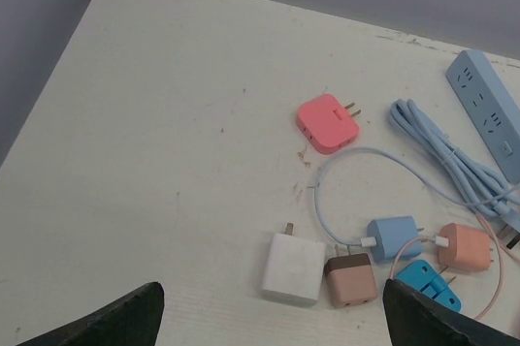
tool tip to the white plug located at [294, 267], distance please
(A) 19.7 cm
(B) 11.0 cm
A
